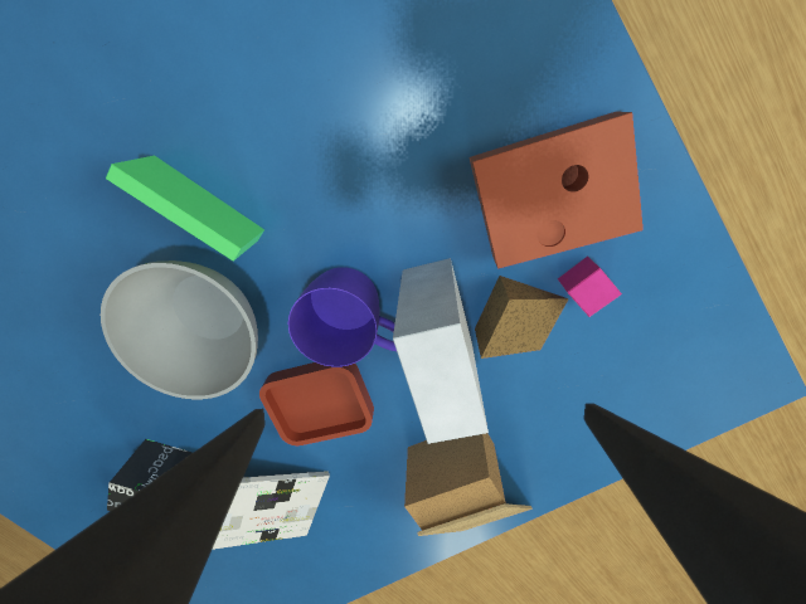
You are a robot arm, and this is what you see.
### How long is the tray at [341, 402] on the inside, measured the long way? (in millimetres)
106

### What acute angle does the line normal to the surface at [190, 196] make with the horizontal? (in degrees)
0

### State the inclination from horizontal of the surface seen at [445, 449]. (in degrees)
90

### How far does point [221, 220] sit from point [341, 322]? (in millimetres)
166

